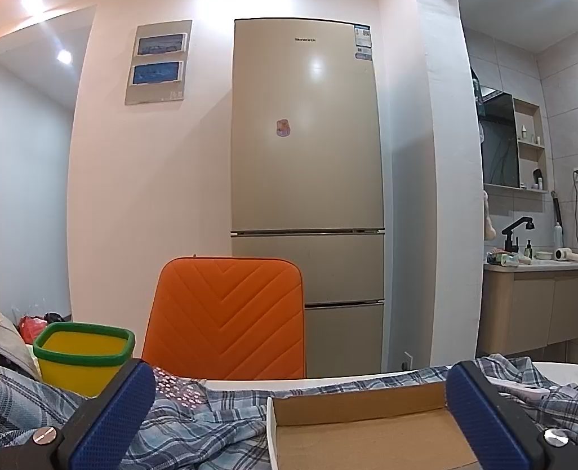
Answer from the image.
[INFO] point [478, 33] depth (cm): 176.7
[INFO] camera-nearest of the orange chair at [226, 319] and point [429, 466]: point [429, 466]
[INFO] point [444, 102] vs the empty cardboard box at [373, 449] closest: empty cardboard box at [373, 449]
[INFO] point [115, 63] z distance from camera (cm): 157.4
[INFO] point [9, 169] depth value (cm): 223.9
[INFO] nearer to lens (point [245, 263] / point [175, 407]): point [175, 407]
[INFO] Euclidean point [175, 407]–the orange chair at [226, 319] (cm): 34.5
